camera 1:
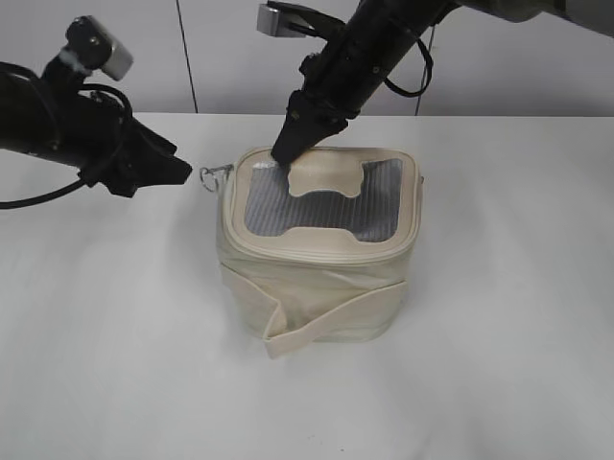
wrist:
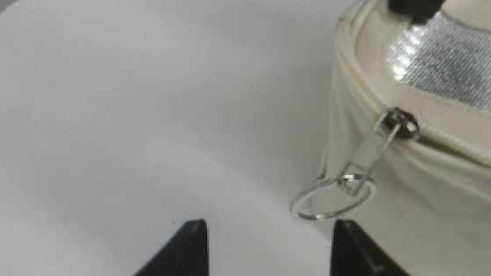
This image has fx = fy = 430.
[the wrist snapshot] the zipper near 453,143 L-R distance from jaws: Right 5.4 cm.
